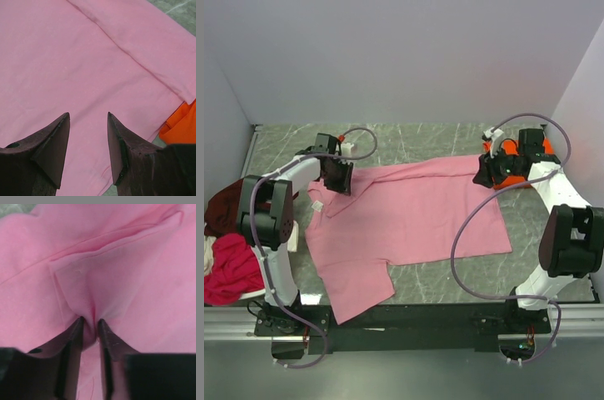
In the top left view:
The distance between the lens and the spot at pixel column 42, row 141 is 8 cm.
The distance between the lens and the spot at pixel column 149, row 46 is 26 cm.
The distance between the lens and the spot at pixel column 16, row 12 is 29 cm.
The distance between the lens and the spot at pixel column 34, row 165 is 6 cm.
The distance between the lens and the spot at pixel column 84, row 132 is 27 cm.
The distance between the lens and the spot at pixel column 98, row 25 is 27 cm.
